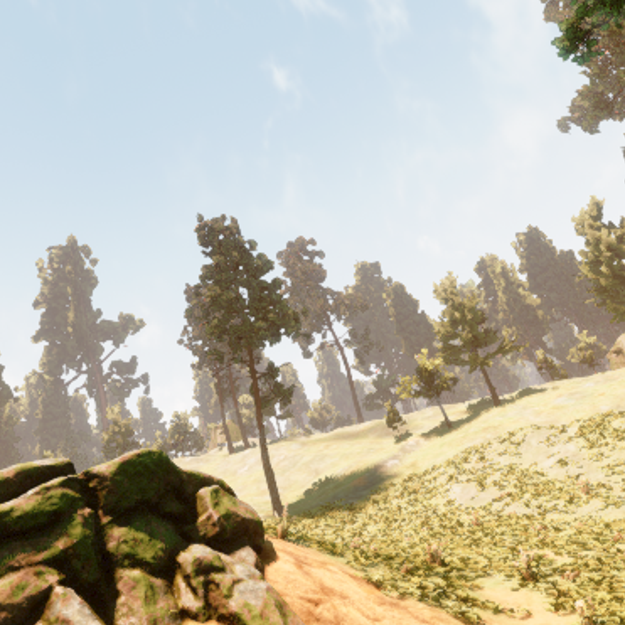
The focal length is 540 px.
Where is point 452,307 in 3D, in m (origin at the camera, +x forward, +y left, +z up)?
(53.61, -13.74, 0.48)

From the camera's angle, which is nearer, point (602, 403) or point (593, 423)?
point (593, 423)

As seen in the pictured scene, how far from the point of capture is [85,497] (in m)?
10.4

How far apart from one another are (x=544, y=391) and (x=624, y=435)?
1871cm

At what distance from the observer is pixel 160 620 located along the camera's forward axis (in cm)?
941

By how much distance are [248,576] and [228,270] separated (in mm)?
32860

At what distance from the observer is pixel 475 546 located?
20.3 m

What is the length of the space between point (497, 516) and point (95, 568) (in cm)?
2123

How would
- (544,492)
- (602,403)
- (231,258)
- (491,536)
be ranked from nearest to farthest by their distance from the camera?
(491,536), (544,492), (602,403), (231,258)

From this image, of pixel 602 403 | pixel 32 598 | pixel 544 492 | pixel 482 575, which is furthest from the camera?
pixel 602 403

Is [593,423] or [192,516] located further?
[593,423]

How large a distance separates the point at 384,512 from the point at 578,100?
68.8 meters

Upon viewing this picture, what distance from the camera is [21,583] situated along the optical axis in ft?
29.4

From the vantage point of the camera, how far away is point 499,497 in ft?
91.7

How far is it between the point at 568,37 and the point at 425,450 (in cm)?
3244

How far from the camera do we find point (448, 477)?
33479 millimetres

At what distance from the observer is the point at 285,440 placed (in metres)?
66.3

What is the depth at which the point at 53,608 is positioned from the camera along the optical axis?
8.78 meters

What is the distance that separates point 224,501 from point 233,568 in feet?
5.69

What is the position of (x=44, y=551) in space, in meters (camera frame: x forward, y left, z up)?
(9.41, 4.75, -4.23)

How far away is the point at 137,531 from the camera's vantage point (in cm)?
1055

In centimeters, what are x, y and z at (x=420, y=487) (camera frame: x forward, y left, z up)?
(3419, -676, -1107)

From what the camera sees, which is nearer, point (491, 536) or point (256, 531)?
point (256, 531)
